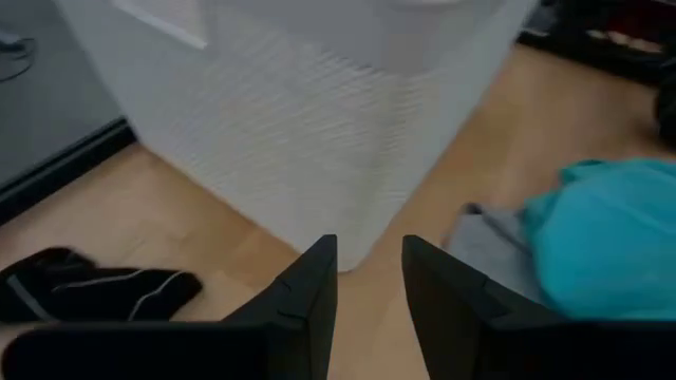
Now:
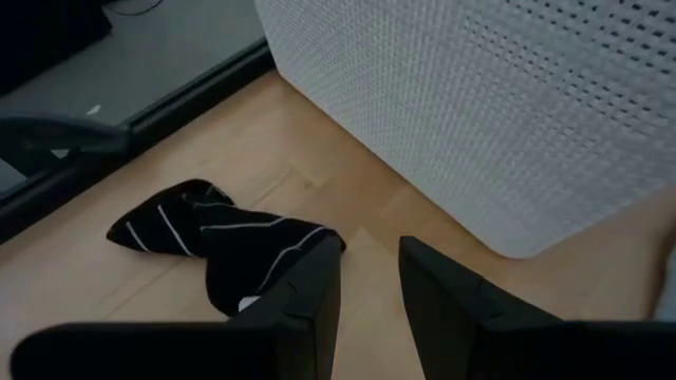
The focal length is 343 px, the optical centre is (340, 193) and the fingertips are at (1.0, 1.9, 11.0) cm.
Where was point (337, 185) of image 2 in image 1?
[198, 235]
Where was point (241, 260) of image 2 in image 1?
[100, 312]
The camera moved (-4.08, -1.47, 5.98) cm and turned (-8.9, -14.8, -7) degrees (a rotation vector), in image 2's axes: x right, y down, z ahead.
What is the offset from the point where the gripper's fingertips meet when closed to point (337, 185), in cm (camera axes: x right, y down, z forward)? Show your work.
Same point in image 1: (198, 235)
Lens distortion: small
With the camera's turn undone = (198, 235) rotated by (8.9, 14.8, 7) degrees = (293, 169)
Disparity in x = 293 − 337 = -44 px
Pixels from centre = 293 − 340 = -47 px
Depth = (focal length × move right − pixels from centre × move ahead) / disparity = (343 × (-4.08) − (-47) × 5.98) / (-44) = (-1399.44 − (-281.06)) / (-44) = -1118.38 / (-44) = 25.4 cm
Right of the camera = (x − centre x) × depth / focal length = (337 − 340) × 25.4 / 343 = -0.2 cm
Down from the camera = (y − centre y) × depth / focal length = (185 − 193) × 25.4 / 343 = -0.6 cm
From the fingertips = (right, down, depth) − fingertips = (-0.2, -0.6, 25.4) − (1.0, 1.9, 11.0) = (-1.2, -2.5, 14.4) cm
Between the fingers? no
